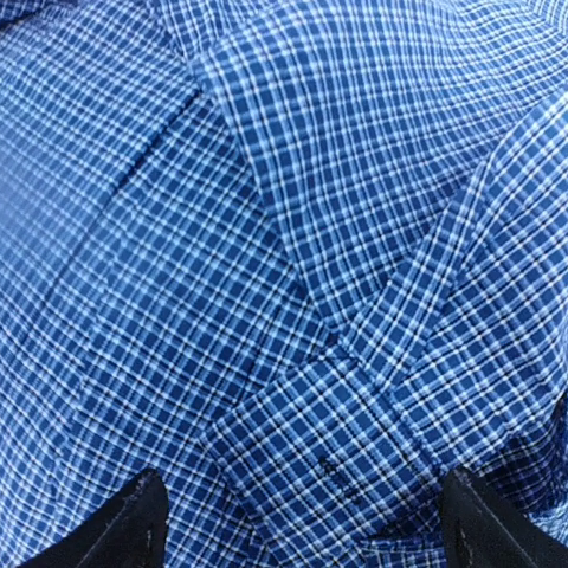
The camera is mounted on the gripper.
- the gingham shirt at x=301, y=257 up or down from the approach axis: up
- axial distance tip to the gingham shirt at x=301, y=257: 4.8 cm
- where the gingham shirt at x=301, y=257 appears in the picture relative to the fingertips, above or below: above
